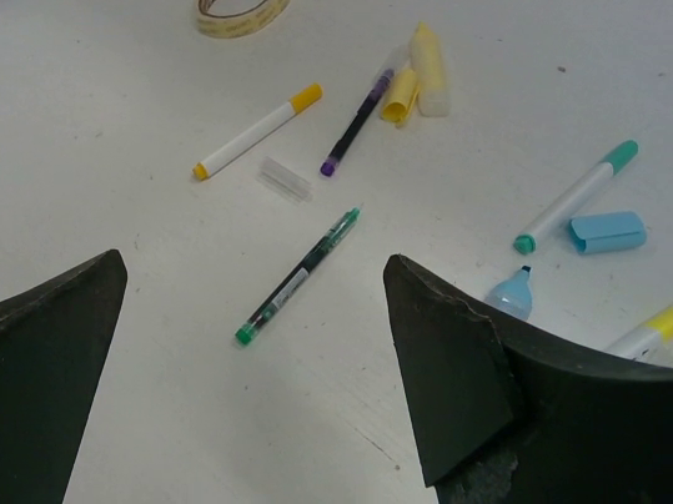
Set the gripper width for the blue eraser at pixel (607, 231): how wide is it?
=> That'd be about 1.0 inches.
distance from camera to the light blue highlighter at pixel (511, 295)?
=> Estimated at 11.2 inches.
What's the depth of the teal-capped marker at pixel (573, 198) in this frame?
=> Depth: 12.8 inches.
If I drew a straight line from the yellow-capped marker at pixel (255, 134) to the green pen at pixel (299, 276), how long would it be?
=> approx 4.8 inches
From the camera's point of view, which is nearer: the purple pen at pixel (355, 127) or the blue eraser at pixel (607, 231)?
=> The closer one is the blue eraser.
What's the 3D distance the light blue highlighter at pixel (511, 295) to the teal-capped marker at pixel (573, 198)?
=> Somewhere around 3.7 inches.
